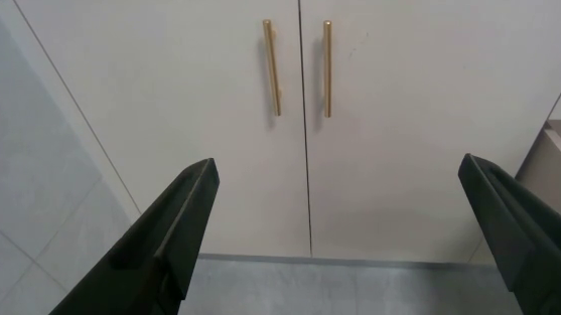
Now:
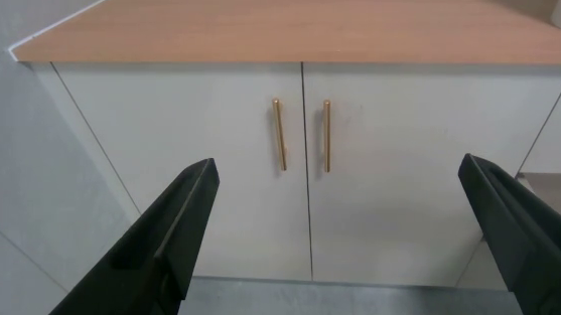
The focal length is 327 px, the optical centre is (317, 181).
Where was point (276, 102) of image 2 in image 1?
[267, 24]
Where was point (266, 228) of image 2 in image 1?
[259, 194]
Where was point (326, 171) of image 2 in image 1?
[327, 117]
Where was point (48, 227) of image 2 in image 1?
[4, 177]
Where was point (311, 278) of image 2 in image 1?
[310, 254]
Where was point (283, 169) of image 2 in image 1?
[278, 115]
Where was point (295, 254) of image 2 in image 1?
[292, 225]
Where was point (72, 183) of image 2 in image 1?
[35, 131]
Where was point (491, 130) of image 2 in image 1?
[515, 65]
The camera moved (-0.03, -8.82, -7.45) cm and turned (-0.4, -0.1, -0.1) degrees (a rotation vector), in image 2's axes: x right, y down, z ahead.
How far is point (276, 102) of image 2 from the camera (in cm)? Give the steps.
In image 1: (267, 24)
Lens distortion: small
Corrected for the turn = (267, 24) rotated by (0.4, 0.1, 0.1) degrees = (268, 21)
Shift in y = 21 − 102 = -81 px
Pixels from centre = 21 − 181 = -160 px
Depth = (focal length × move down − pixels from centre × move ahead) / shift = (327 × (-8.82) − (-160) × (-7.45)) / (-81) = (-2884.14 − 1192) / (-81) = -4076.14 / (-81) = 50.3 cm
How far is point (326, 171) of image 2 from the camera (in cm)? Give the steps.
In image 1: (327, 117)
Lens distortion: small
Corrected for the turn = (327, 117) rotated by (0.4, 0.1, 0.1) degrees = (328, 115)
Shift in y = 115 − 171 = -56 px
Pixels from centre = 115 − 181 = -66 px
Depth = (focal length × move down − pixels from centre × move ahead) / shift = (327 × (-8.82) − (-66) × (-7.45)) / (-56) = (-2884.14 − 491.7) / (-56) = -3375.84 / (-56) = 60.3 cm
